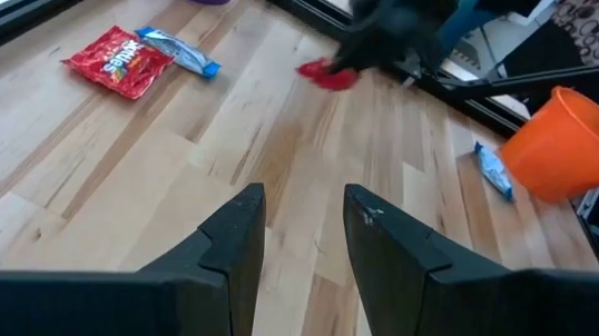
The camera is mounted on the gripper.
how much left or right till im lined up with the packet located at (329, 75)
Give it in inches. Right by 1.8 in.
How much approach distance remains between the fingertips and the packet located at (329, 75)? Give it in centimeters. 27.9 cm.
